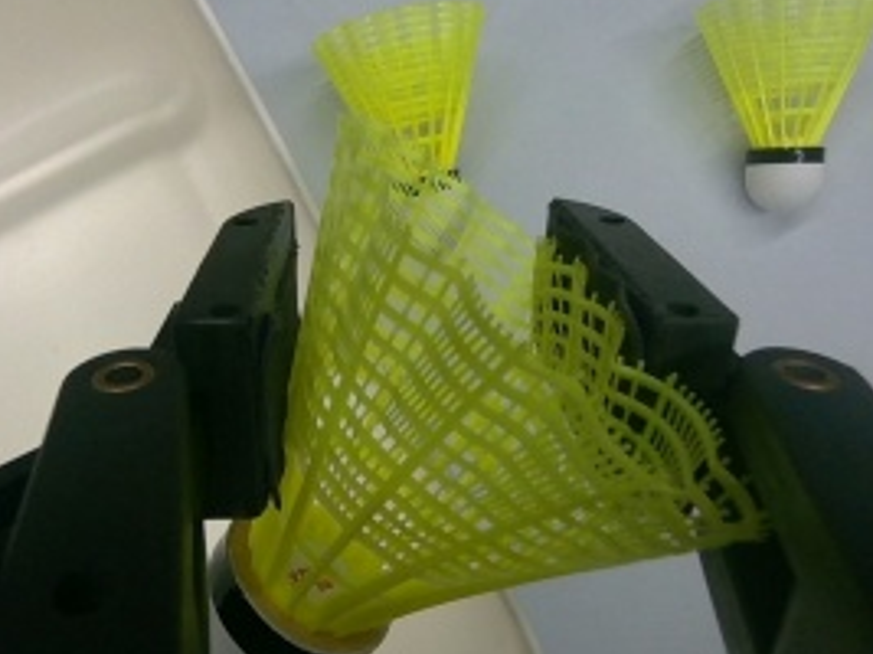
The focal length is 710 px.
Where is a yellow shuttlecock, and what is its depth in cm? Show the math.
Location: (393, 53)
Edges: (322, 60), (470, 87)
Size in pixels = √((470 − 322)² + (87 − 60)²) = 150 px
True size ≈ 5.3 cm
Depth = focal length × true size / size in pixels = 710 × 5.3 / 150 = 25.1 cm
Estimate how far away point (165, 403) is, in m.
0.072
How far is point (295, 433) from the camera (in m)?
0.093
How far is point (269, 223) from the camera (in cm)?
10.8
